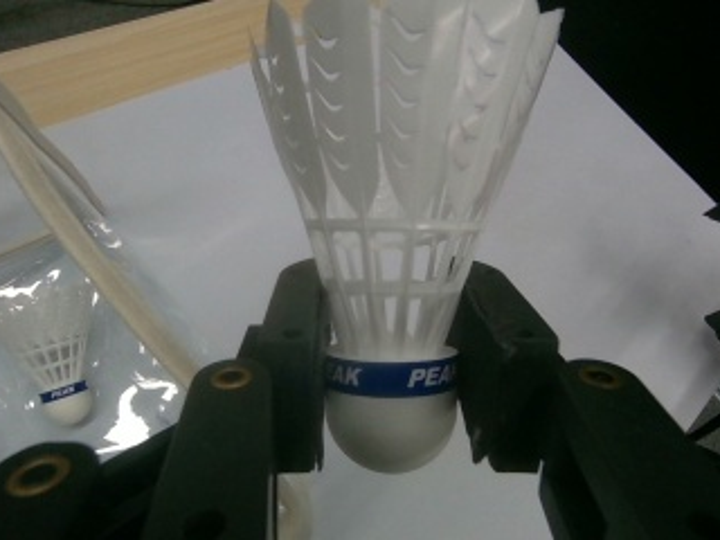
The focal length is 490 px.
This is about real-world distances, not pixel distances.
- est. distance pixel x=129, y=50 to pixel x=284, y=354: 47 cm
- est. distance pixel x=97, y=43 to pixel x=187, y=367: 42 cm
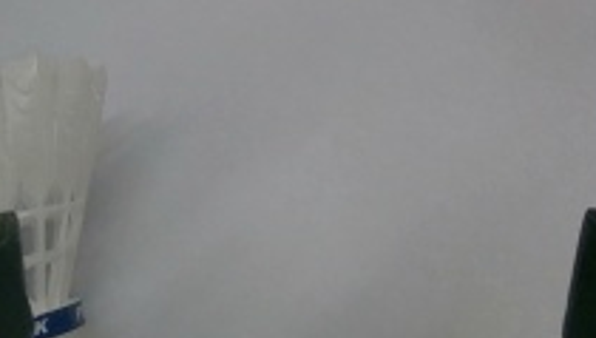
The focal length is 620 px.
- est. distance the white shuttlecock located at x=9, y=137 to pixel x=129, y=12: 9 cm
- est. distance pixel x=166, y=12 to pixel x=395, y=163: 10 cm
